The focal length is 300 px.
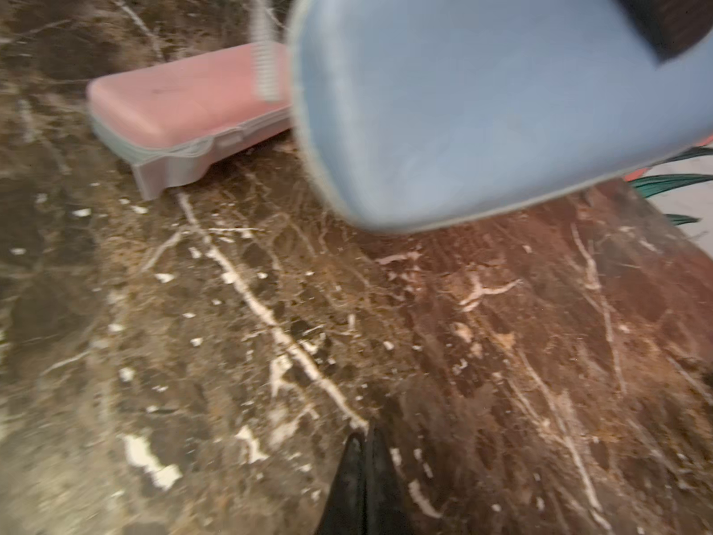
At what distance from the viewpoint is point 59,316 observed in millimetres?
159

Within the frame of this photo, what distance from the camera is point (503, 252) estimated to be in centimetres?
27.1

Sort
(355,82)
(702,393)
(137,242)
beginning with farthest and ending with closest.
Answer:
(702,393), (137,242), (355,82)

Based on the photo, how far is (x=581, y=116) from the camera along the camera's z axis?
0.314 feet

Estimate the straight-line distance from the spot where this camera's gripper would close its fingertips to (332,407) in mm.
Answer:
79

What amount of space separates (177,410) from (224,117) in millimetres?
175

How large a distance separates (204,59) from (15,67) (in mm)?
153

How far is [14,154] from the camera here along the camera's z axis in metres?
0.201

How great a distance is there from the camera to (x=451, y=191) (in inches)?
3.84

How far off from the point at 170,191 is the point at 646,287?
1.440 ft

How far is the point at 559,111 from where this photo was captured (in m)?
0.094

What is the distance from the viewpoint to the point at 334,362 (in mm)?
182

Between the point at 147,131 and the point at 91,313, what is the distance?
0.341 feet

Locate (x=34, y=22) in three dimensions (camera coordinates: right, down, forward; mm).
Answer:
(-282, -199, 270)

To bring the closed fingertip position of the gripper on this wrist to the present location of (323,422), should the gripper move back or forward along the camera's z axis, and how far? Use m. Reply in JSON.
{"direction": "forward", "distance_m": 0.070}

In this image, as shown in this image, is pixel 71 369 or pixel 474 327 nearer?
pixel 71 369

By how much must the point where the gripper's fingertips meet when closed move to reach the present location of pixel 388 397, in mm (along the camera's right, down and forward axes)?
(17, 21, 85)

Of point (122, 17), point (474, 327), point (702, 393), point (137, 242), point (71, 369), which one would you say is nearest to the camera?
point (71, 369)

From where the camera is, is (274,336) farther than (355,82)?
Yes

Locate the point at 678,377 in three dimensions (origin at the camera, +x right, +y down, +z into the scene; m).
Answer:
(0.271, 0.086, 0.246)

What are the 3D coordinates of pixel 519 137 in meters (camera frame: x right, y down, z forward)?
(0.051, -0.038, 0.095)

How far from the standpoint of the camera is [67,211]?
190 millimetres

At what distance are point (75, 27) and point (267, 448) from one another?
0.380m

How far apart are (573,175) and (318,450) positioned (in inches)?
6.37

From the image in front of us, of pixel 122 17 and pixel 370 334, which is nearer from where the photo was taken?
pixel 370 334

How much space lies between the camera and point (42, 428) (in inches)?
5.30

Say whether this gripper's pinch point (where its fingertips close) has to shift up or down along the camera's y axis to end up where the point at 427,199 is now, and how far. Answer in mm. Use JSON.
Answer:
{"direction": "up", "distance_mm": 73}
